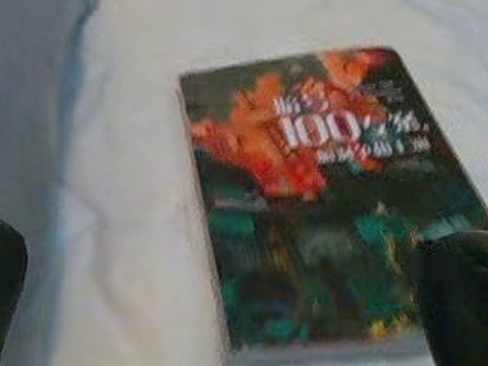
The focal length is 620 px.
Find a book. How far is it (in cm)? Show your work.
Position in the image: (327, 191)
Edge pixels: (207, 227), (472, 183)
Size in pixels = sqrt((472 - 207)^2 + (227 - 183)^2) = 269 px
True size ≈ 14.1 cm
Distance from the camera = focal length * true size / size in pixels = 620 * 14.1 / 269 = 32.5 cm
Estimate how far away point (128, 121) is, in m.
0.386
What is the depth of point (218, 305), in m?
0.292
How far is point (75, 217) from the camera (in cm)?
33.6
